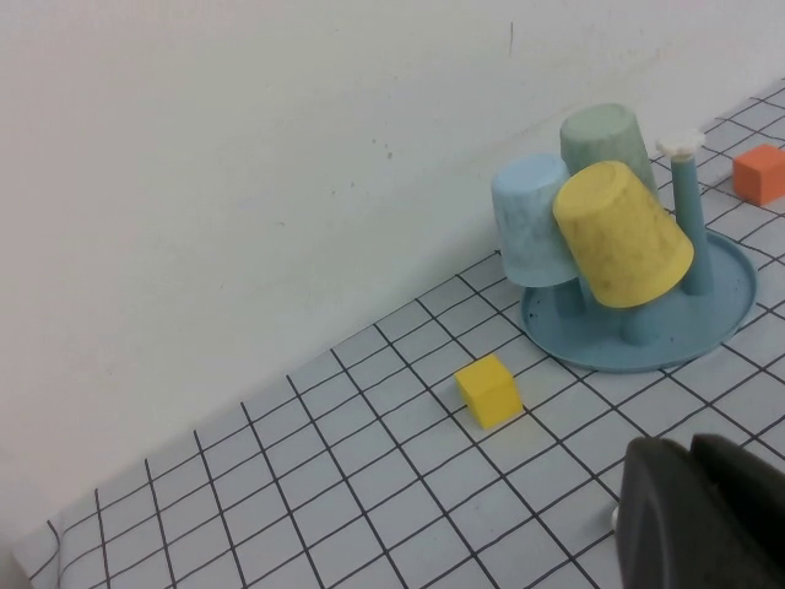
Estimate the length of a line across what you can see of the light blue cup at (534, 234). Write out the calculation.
Actual size ≈ 11.1 cm
Edges: (528, 156), (539, 287)
Size in the image = √((539 − 528)² + (287 − 156)²) = 131 px
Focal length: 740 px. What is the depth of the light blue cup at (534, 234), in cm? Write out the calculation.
Depth = focal length × actual size ÷ size in the image = 740 × 11.1 ÷ 131 = 62.7 cm
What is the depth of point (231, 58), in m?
0.602
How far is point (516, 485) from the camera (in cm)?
56.0
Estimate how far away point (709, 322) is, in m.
0.623
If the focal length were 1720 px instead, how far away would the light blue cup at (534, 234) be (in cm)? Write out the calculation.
Depth = focal length × actual size ÷ size in the image = 1720 × 11.1 ÷ 131 = 145.7 cm
